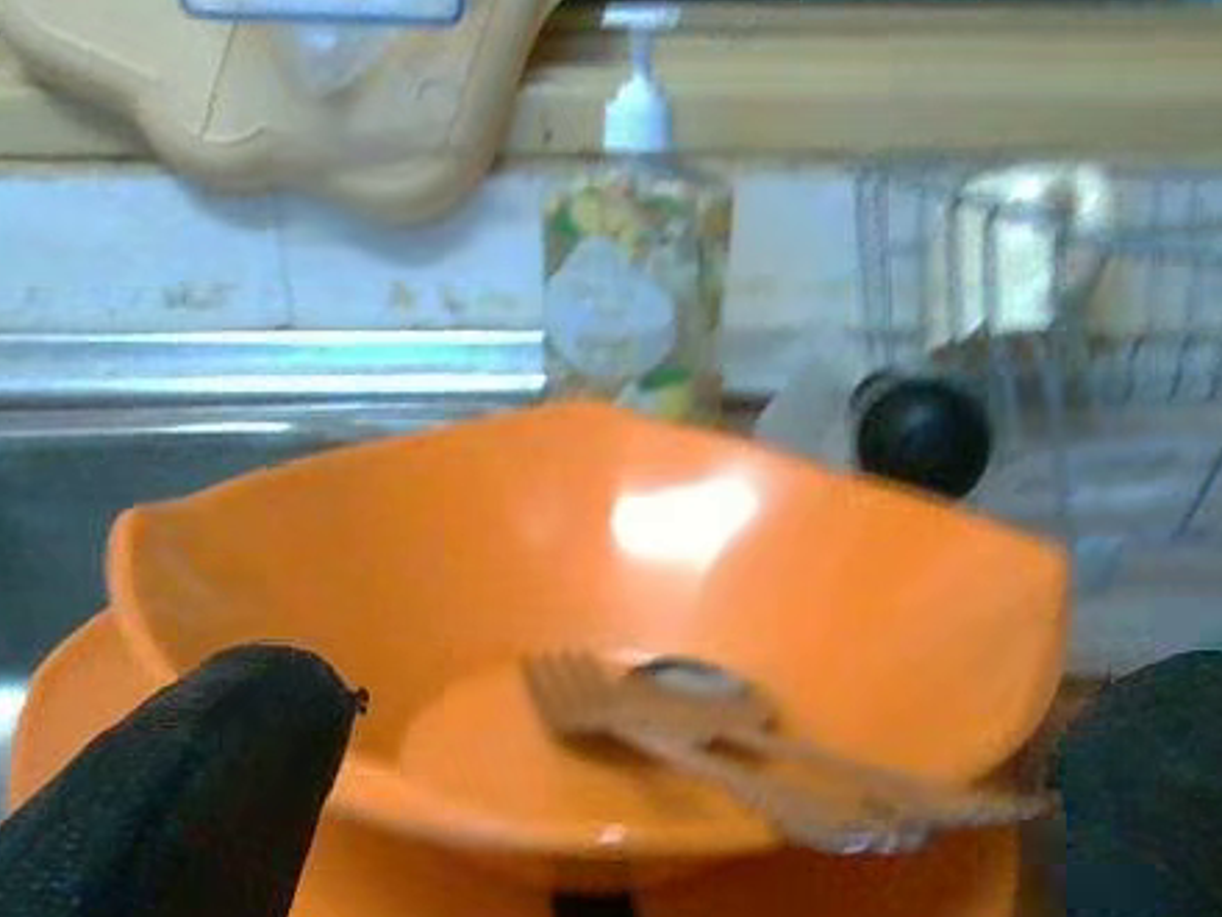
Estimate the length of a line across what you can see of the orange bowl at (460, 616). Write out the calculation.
Actual span ≈ 18.5 cm
Opposite edges: (111, 533), (1014, 749)
Span in the image = √((1014 - 111)² + (749 - 533)²) = 928 px
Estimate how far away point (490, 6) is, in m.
0.527
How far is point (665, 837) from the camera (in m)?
0.160
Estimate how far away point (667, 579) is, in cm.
31.7
